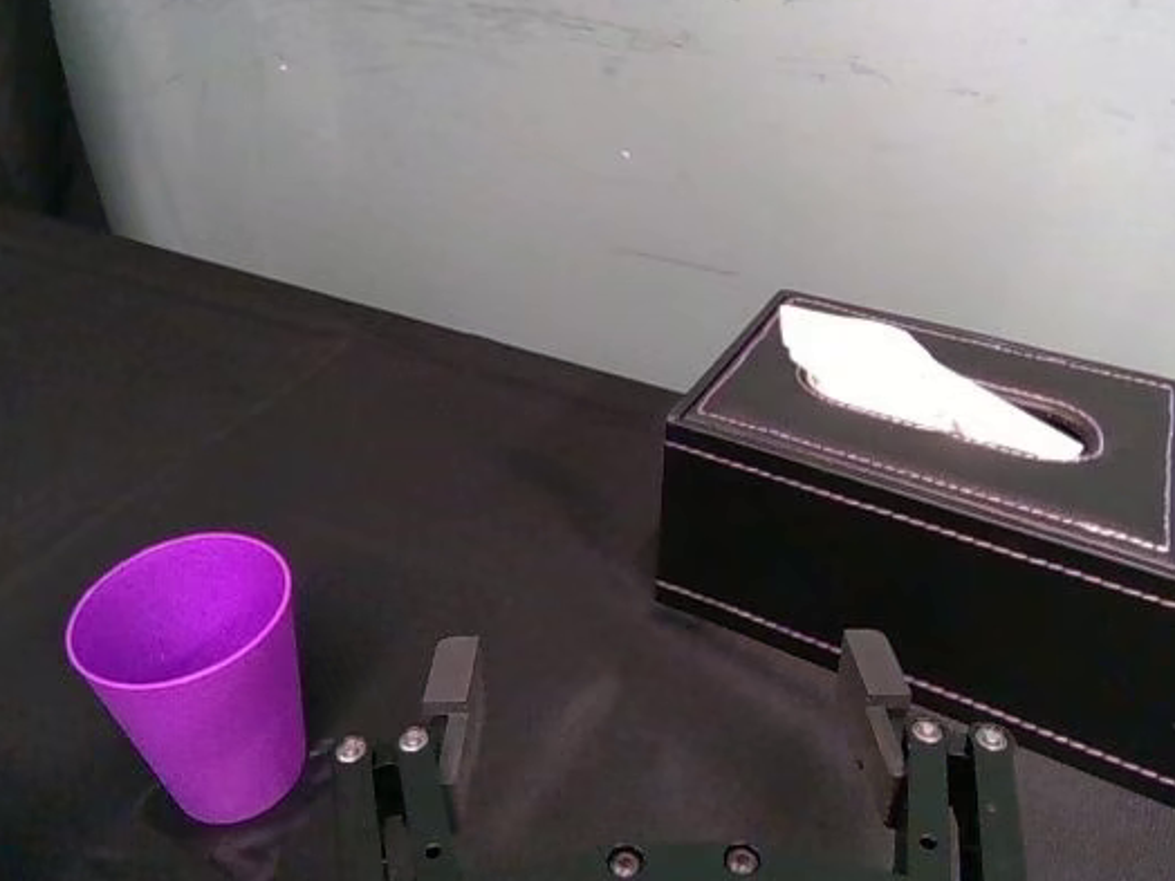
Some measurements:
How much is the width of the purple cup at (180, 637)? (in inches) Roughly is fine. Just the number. 2
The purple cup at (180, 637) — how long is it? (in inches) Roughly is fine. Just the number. 4
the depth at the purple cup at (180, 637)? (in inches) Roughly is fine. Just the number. 12
